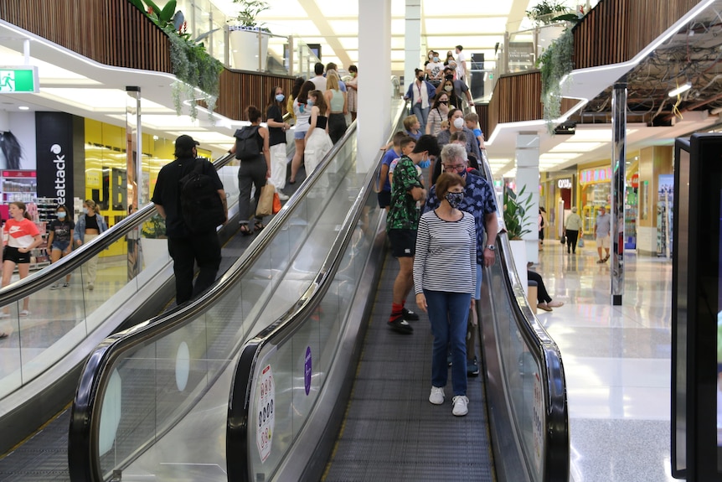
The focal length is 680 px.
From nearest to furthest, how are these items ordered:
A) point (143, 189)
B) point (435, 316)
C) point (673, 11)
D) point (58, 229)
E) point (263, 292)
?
point (435, 316)
point (263, 292)
point (673, 11)
point (58, 229)
point (143, 189)

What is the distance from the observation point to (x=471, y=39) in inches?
1108

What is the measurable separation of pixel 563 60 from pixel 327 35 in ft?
59.0

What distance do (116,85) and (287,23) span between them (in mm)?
14646

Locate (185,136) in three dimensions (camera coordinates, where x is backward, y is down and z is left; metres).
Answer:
(-6.00, -0.92, 1.54)

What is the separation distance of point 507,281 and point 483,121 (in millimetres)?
17967

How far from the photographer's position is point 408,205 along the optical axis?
5918 millimetres

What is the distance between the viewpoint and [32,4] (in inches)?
344

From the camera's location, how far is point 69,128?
18438 millimetres

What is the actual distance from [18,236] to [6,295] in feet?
18.2

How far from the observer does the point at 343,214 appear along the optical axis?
29.2 feet

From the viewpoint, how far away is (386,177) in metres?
7.14

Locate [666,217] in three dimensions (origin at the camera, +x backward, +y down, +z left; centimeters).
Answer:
(-2419, -83, -1079)

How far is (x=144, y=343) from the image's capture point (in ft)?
11.9

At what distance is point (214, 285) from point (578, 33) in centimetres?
824

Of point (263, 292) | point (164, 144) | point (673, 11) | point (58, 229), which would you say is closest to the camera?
point (263, 292)

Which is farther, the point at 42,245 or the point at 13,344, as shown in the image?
the point at 42,245

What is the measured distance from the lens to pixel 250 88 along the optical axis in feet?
57.4

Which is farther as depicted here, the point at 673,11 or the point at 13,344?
the point at 673,11

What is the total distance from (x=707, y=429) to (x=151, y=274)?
6.55 meters

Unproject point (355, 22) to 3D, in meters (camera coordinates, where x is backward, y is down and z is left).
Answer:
(-25.31, -8.09, 0.20)

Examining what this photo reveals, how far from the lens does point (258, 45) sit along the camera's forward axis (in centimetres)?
1764

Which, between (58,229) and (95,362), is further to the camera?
(58,229)
